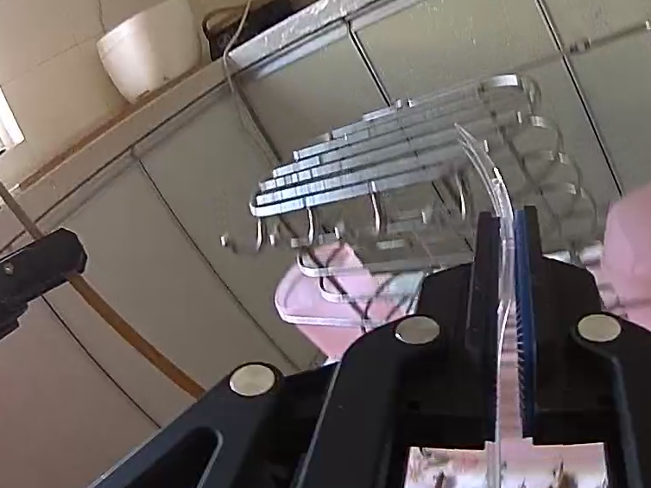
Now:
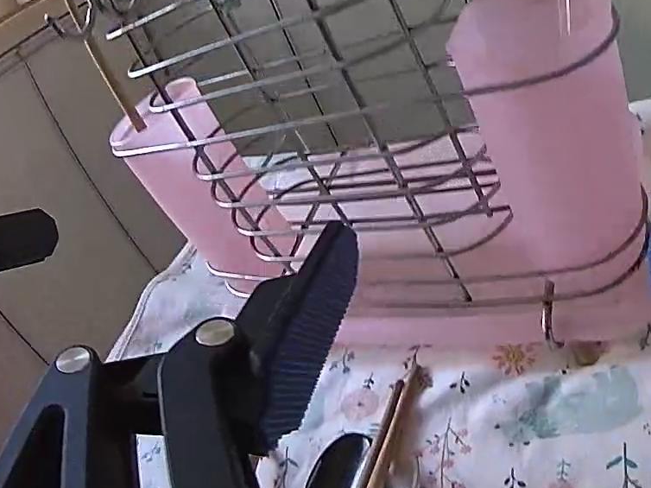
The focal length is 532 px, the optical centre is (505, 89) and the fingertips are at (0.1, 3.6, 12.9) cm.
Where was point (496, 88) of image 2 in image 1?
[644, 302]
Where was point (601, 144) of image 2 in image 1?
out of view
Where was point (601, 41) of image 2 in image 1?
out of view
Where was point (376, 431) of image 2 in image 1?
out of view
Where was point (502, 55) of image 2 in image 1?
[646, 266]
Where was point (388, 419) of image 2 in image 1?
out of view
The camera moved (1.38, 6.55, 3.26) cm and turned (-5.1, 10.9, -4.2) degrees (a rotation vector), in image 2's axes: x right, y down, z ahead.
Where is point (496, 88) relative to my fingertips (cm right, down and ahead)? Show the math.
In image 1: (644, 302)
Lens distortion: too large to triangulate
Depth ≈ 16.7 cm
Right of the camera = (x - centre x) · depth / focal length = (496 - 505) · 16.7 / 532 = -0.3 cm
Down from the camera = (y - centre y) · depth / focal length = (88 - 89) · 16.7 / 532 = 0.0 cm
Offset = (right, down, depth) - fingertips = (-0.3, 0.0, 16.7) - (0.1, 3.6, 12.9) = (-0.4, -3.6, 3.8) cm
Is that point where the fingertips would close? no
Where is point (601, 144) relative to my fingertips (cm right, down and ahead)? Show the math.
In image 1: out of view, so can't triangulate
Depth ≈ 18.7 cm
Right of the camera = (x - centre x) · depth / focal length = (601 - 505) · 18.7 / 532 = 3.4 cm
Down from the camera = (y - centre y) · depth / focal length = (144 - 89) · 18.7 / 532 = 1.9 cm
Offset = (right, down, depth) - fingertips = (3.4, 1.9, 18.7) - (0.1, 3.6, 12.9) = (3.3, -1.7, 5.8) cm
Is that point where the fingertips would close? no
